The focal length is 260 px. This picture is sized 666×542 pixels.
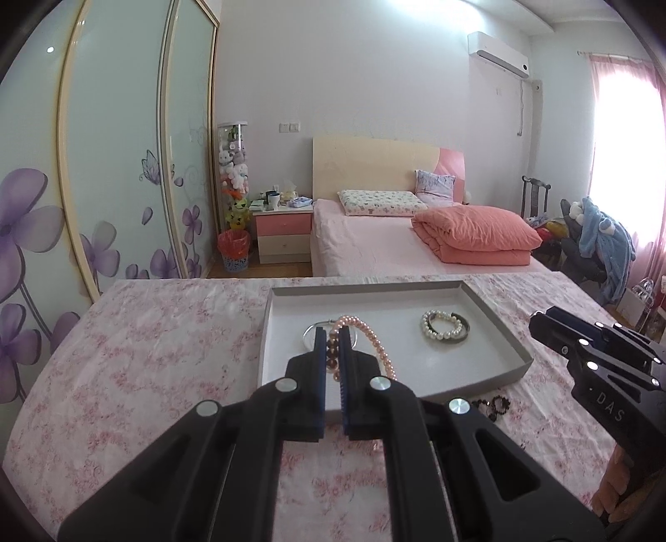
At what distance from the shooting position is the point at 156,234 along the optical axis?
1159 millimetres

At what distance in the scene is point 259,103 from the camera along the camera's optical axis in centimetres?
176.5

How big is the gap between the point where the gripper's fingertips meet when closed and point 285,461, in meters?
0.15

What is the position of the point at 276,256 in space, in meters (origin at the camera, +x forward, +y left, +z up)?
(2.067, 0.456, 0.129)

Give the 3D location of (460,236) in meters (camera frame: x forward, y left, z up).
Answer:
(1.140, -0.631, 0.175)

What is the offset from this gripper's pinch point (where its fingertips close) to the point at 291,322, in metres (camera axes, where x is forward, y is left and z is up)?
(0.222, 0.056, -0.036)

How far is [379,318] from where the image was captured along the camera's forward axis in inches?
14.43

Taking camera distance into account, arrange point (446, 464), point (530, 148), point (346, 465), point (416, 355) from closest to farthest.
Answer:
point (446, 464) → point (346, 465) → point (416, 355) → point (530, 148)

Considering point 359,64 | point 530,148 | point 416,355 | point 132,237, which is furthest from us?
point 530,148

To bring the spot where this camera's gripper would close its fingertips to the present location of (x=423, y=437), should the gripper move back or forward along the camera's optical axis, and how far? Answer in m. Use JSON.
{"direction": "back", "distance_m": 0.080}

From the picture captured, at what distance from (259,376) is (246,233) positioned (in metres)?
1.89

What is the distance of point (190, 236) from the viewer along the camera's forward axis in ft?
5.16

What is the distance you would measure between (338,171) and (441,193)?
0.95 metres

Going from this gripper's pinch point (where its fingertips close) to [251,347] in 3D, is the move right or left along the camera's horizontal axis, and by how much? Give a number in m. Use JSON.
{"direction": "left", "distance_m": 0.103}

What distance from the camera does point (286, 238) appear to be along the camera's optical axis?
6.570ft

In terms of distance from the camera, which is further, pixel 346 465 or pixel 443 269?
pixel 443 269

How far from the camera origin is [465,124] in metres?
2.02

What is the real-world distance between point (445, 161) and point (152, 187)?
93.34 inches

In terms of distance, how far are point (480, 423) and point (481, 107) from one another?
3.00m

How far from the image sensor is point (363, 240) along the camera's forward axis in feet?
4.74

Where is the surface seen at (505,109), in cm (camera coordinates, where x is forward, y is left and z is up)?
(193.4, -194.9, 182.0)

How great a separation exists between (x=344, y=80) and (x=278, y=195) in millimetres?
1189

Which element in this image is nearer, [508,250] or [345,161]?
[508,250]

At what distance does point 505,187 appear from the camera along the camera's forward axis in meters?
2.38

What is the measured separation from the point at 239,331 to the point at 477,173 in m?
2.81

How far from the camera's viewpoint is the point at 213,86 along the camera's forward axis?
1596 millimetres
